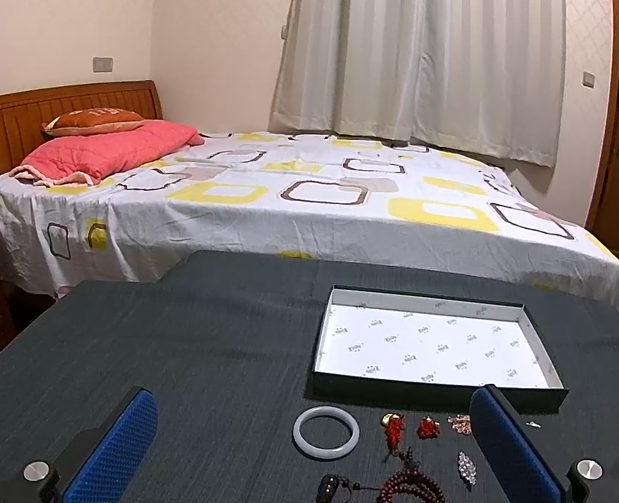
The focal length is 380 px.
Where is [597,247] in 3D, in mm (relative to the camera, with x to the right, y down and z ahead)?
(742, -29, 776)

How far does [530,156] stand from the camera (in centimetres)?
188.8

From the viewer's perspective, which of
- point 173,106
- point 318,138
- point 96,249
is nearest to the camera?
point 96,249

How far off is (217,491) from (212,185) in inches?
34.82

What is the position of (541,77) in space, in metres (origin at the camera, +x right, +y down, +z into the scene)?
(1.301, -1.026, 1.696)

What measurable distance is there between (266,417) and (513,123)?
208.8 cm

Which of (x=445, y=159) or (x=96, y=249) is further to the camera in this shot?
(x=445, y=159)

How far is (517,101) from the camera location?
178.4 centimetres

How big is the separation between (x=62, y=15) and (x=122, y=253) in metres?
1.456

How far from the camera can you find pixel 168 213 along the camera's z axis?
886mm

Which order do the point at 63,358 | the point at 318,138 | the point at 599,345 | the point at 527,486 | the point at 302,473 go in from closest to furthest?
the point at 527,486 < the point at 302,473 < the point at 63,358 < the point at 599,345 < the point at 318,138

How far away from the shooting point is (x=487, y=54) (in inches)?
67.70

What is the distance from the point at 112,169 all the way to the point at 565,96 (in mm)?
2371

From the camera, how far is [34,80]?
1.283 meters

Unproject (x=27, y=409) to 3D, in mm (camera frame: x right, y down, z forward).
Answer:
(-349, 185, 341)

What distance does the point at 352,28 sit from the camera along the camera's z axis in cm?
179.9

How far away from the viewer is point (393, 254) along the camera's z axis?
0.796 meters

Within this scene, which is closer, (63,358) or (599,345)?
(63,358)

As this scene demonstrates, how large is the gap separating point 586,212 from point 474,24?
1370 mm

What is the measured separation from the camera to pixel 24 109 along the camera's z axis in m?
1.204

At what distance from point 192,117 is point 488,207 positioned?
1936 mm

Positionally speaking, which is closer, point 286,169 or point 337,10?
point 286,169

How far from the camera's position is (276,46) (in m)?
2.016
